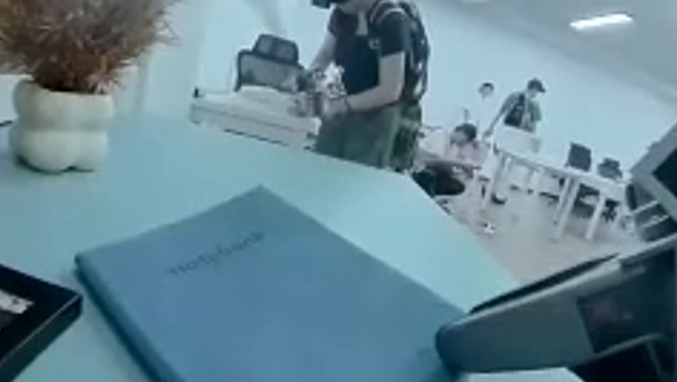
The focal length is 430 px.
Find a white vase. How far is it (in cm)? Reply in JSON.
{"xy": [61, 133], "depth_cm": 36.5}
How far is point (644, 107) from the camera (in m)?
4.836
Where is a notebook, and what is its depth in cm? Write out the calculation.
Position in the image: (259, 317)
Edge pixels: (112, 324), (435, 293)
Size in the image = √((435 - 112)² + (324 - 293)²) = 324 px
Real size ≈ 18.4 cm
Depth = focal length × real size / size in the image = 430 × 18.4 / 324 = 24.4 cm
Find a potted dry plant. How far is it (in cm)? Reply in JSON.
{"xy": [73, 7], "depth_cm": 32.9}
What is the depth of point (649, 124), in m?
4.834
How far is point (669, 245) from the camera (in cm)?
13.8
